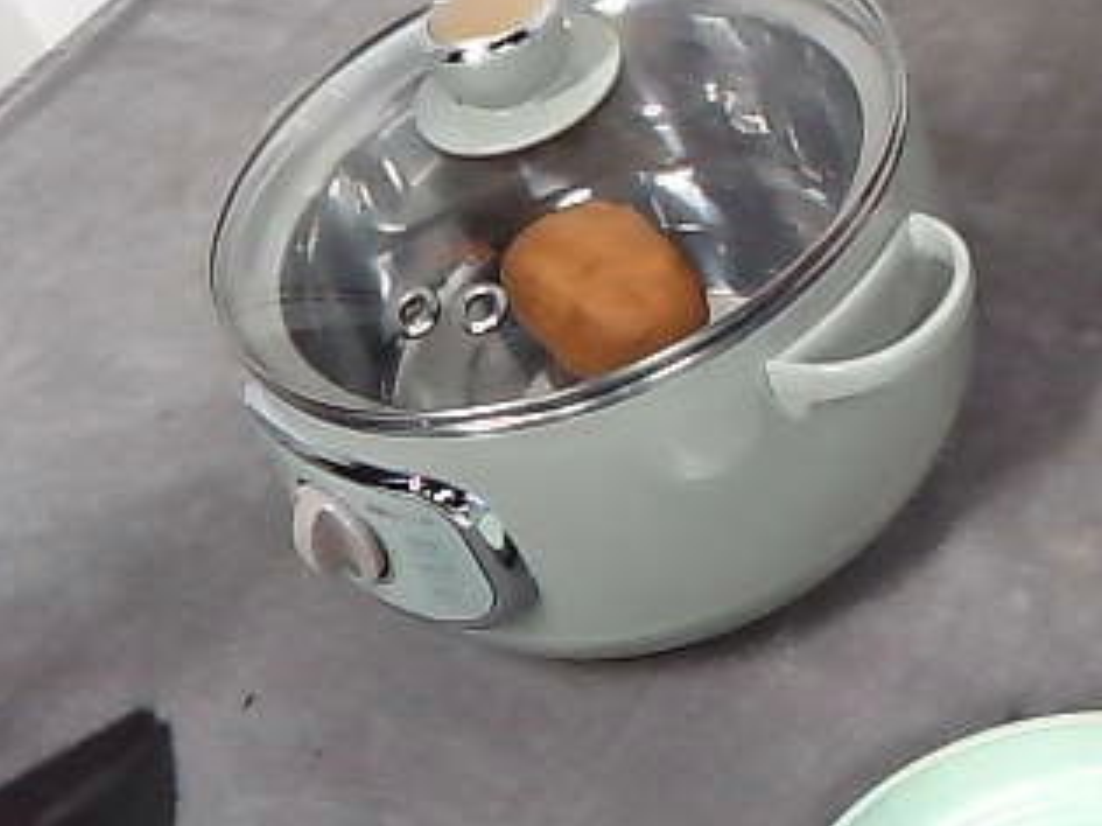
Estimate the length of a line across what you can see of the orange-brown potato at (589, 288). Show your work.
True size ≈ 6.0 cm
Edges: (522, 322), (673, 247)
Size in the image = √((673 - 522)² + (322 - 247)²) = 169 px
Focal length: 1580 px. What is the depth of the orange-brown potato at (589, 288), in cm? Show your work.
Distance = focal length · true size / size in the image = 1580 · 6.0 / 169 = 56.1 cm
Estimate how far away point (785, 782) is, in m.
0.494
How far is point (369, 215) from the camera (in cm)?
55.1
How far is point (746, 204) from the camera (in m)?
0.577
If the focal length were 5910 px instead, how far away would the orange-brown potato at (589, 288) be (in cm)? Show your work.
Distance = focal length · true size / size in the image = 5910 · 6.0 / 169 = 209.8 cm
